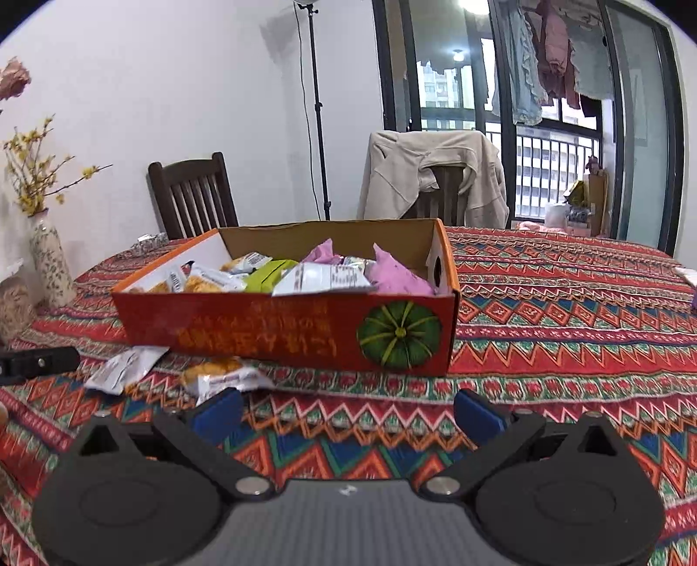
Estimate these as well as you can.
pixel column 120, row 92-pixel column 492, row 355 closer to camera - pixel column 492, row 355
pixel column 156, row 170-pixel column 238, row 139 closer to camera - pixel column 156, row 170
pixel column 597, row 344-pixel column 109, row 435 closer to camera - pixel column 109, row 435
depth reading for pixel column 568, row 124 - 2.582 metres
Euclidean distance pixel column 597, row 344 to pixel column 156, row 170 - 1.073 metres
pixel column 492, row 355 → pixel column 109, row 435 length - 0.266 metres
